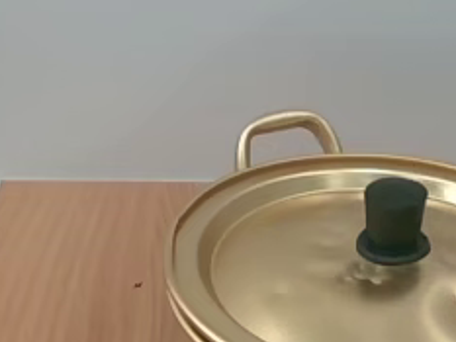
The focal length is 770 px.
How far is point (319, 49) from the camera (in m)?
0.46
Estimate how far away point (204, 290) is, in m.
0.27
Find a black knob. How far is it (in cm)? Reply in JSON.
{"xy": [394, 239], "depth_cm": 27.8}
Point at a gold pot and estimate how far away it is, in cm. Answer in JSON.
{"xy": [406, 317], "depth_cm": 25.7}
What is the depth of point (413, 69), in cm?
46.3
